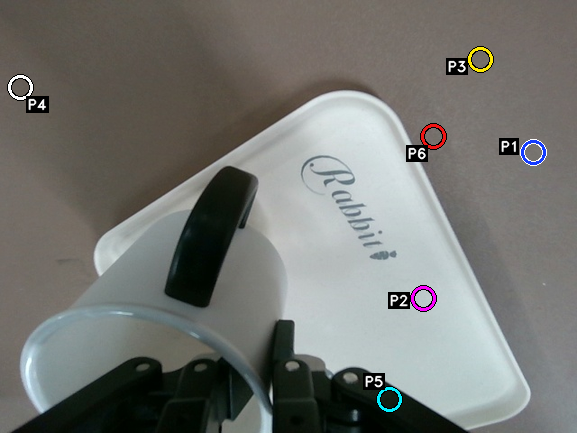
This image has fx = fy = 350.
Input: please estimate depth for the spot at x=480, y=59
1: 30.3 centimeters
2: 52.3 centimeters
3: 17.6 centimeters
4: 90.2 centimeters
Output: 3: 17.6 centimeters
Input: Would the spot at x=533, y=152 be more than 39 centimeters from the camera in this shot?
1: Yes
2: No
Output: 2: No
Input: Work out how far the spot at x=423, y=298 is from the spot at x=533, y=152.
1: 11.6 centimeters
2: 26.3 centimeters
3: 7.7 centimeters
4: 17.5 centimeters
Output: 1: 11.6 centimeters
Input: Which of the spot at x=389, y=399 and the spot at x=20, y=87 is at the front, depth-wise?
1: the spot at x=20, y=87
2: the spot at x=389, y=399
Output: 2: the spot at x=389, y=399
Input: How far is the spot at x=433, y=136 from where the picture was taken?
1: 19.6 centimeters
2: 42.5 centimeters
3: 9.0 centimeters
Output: 1: 19.6 centimeters
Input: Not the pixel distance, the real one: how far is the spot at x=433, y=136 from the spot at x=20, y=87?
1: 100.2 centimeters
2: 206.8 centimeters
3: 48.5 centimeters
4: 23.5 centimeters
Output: 4: 23.5 centimeters
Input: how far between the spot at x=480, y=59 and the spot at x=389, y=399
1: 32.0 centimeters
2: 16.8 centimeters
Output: 2: 16.8 centimeters
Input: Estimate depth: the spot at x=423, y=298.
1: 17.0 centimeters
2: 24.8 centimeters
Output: 2: 24.8 centimeters
